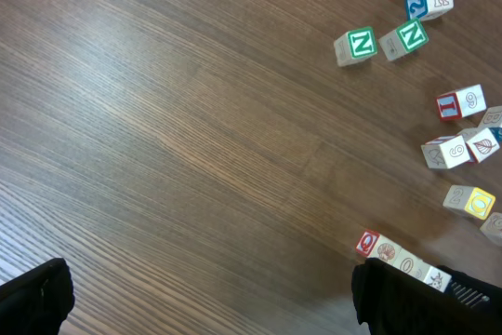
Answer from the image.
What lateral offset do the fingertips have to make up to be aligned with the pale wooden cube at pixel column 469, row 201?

Looks like 286 millimeters right.

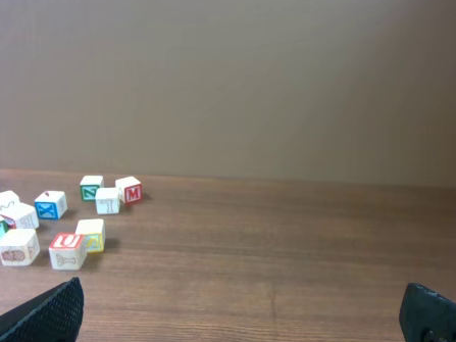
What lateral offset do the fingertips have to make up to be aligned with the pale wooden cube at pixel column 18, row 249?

Looks like 252 millimeters left.

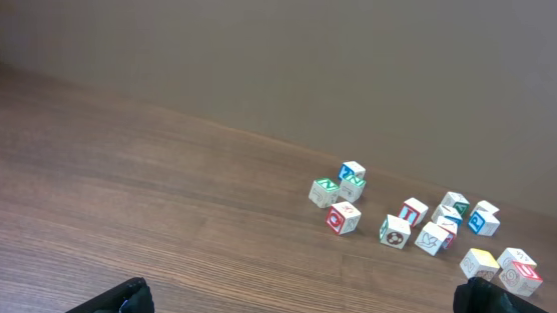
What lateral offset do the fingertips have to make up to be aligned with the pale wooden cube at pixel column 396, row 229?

Looks like 113 millimeters right.

